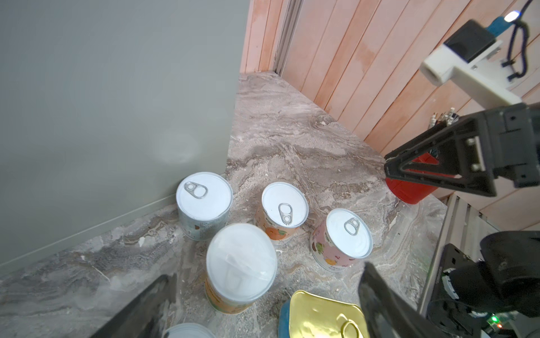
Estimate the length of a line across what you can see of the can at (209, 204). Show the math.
True size ≈ 7.0 cm
Opposite edges: (178, 209), (232, 202)
Size in pixels = √((232 - 178)² + (209 - 202)²) = 54 px
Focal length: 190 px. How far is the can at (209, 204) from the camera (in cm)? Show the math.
Distance from the camera = focal length × true size / size in pixels = 190 × 7.0 / 54 = 24.6 cm
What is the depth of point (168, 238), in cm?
27.4
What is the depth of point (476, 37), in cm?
17.8
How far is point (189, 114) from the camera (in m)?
0.22
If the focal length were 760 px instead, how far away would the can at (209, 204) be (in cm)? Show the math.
Distance from the camera = focal length × true size / size in pixels = 760 × 7.0 / 54 = 98.5 cm
